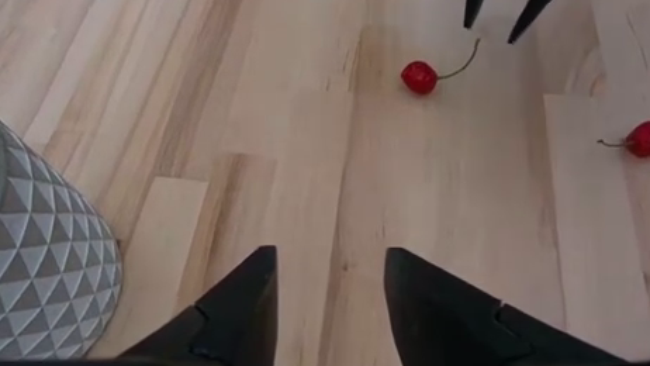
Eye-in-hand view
<question>Would the gripper have to move left or right to meet the white patterned plant pot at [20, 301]? Return JSON.</question>
<answer>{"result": "left"}</answer>
<question>Would the gripper have to move left or right to meet the red cherry at [419, 76]? Return JSON.</question>
<answer>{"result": "right"}</answer>
<question>How far is the white patterned plant pot in front of your fingers, counting only the direction they point in cm? Return JSON.</question>
<answer>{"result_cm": 7.9}</answer>
<question>Tool tip moves 10 cm along its heading. Still short of the red cherry at [419, 76] afterwards? Return JSON.</question>
<answer>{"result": true}</answer>
<question>Please report the up or down distance, in the wrist camera image, between the gripper's pointing line and the white patterned plant pot. (in cm) Return JSON. Positive means up.</question>
<answer>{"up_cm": -6.1}</answer>
<question>Looking at this wrist-camera photo, should the end effector go up or down to be pointed right at the red cherry at [419, 76]? Return JSON.</question>
<answer>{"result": "up"}</answer>
